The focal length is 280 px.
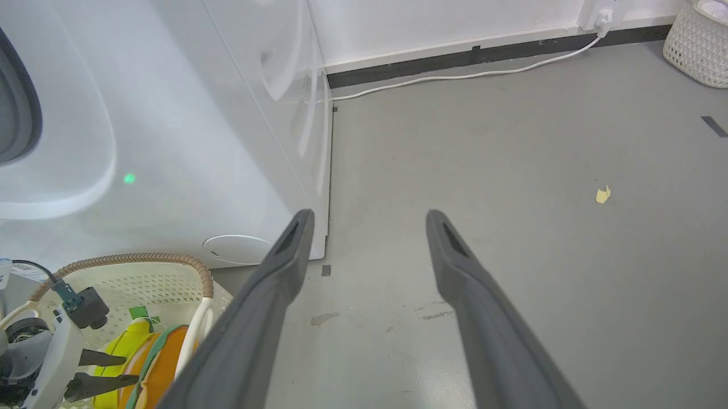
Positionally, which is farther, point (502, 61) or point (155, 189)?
point (502, 61)

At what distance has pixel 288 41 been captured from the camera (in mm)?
421

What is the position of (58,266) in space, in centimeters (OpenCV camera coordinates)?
(-53.8, 11.5, 47.1)

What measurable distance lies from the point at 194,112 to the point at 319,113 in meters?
0.38

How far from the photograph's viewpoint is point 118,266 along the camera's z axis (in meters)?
0.40

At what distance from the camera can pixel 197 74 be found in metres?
0.20

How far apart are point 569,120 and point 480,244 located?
37.2 centimetres

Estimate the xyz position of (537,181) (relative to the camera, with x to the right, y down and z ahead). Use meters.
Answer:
(0.338, -0.039, 0.530)

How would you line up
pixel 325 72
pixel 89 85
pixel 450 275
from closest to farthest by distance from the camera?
pixel 450 275, pixel 89 85, pixel 325 72

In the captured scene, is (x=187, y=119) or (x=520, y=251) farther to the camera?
(x=520, y=251)

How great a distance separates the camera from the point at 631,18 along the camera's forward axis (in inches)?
26.21

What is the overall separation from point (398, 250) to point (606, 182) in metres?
0.41

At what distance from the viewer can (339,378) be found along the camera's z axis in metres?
0.40

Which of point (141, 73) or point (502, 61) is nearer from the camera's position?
point (141, 73)

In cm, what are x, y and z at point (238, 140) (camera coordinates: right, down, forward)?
(-11.0, -5.4, 24.7)

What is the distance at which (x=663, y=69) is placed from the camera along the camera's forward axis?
25.12 inches

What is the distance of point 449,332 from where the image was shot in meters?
0.41

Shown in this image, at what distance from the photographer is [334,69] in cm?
74.1

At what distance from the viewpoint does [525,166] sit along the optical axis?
21.69 inches

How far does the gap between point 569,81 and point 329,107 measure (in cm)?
58.7

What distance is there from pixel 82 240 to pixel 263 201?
0.995 ft

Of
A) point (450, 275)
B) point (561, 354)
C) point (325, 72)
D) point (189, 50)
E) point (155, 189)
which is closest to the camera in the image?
point (450, 275)

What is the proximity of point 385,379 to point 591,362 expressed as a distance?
0.917 ft
